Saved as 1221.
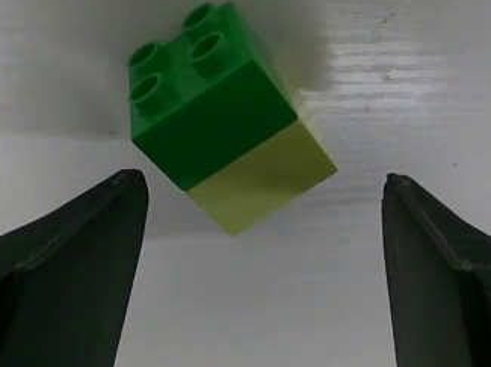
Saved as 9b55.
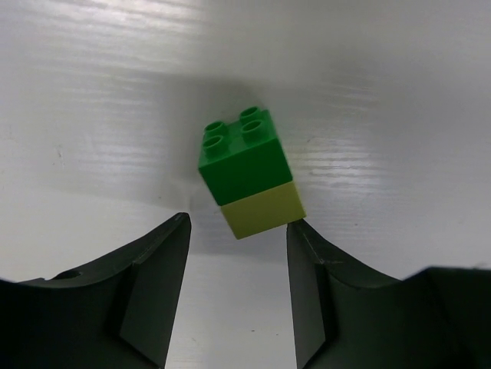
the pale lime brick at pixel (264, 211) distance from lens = 11.8 cm
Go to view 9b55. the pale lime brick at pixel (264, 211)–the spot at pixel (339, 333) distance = 6.0 cm
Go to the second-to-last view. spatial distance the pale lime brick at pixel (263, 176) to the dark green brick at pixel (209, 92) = 2.6 cm
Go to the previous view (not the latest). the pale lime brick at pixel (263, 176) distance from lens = 13.7 cm
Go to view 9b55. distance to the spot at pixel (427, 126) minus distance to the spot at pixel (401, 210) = -2.6 cm
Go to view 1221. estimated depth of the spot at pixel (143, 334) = 21.3 cm
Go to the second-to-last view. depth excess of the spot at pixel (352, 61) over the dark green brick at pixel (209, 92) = 3.7 cm
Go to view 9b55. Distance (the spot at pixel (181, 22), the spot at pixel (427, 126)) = 11.6 cm
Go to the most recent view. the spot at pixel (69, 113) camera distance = 12.7 cm
